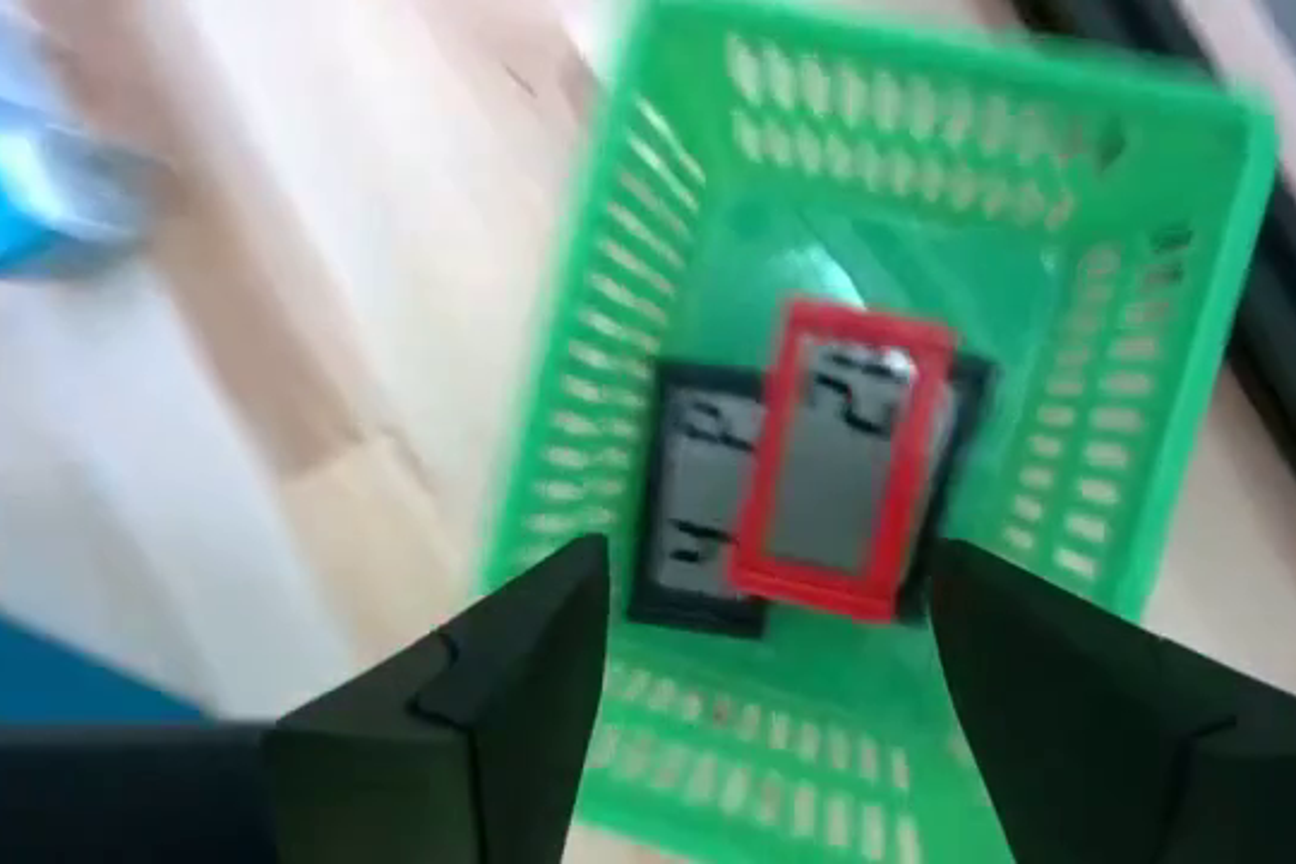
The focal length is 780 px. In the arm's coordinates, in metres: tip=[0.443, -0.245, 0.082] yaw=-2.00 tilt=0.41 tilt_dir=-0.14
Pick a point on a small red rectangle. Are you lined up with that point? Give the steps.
Small red rectangle: at (855, 596)
Spot straight below the gripper: (780, 533)
Offset right in the picture ~ 0.016 m
Offset up in the picture ~ -0.013 m
Picture right, in the arm's axes = (cos(yaw), sin(yaw)) = (cos(-2.00), sin(-2.00)) = (-0.416, -0.909)
Picture up, in the arm's axes = (-sin(yaw), cos(yaw)) = (0.909, -0.416)
Move = offset right * picture right + offset up * picture up = 0.016 * (-0.416, -0.909) + (-0.013) * (0.909, -0.416) = (-0.018, -0.009) m
Target = tip + move = (0.443, -0.245) + (-0.018, -0.009) = (0.425, -0.254) m
Distance to move = sqrt((-0.018)**2 + (-0.009)**2) = 0.02012 m
Lined up (within 0.02 m)? 0.02012 >= 0.02, so no
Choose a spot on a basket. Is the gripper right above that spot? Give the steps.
Basket: at (1011, 190)
Spot straight below the gripper: (780, 533)
Offset right in the picture ~ 0.050 m
Offset up in the picture ~ 0.073 m
Picture right, in the arm's axes = (cos(yaw), sin(yaw)) = (cos(-2.00), sin(-2.00)) = (-0.416, -0.909)
Picture up, in the arm's axes = (-sin(yaw), cos(yaw)) = (0.909, -0.416)
Move = offset right * picture right + offset up * picture up = 0.050 * (-0.416, -0.909) + 0.073 * (0.909, -0.416) = (0.046, -0.076) m
Target = tip + move = (0.443, -0.245) + (0.046, -0.076) = (0.489, -0.321) m
Distance to move = sqrt(0.046**2 + (-0.076)**2) = 0.089 m
Lined up (within 0.02 m)? 0.089 >= 0.02, so no
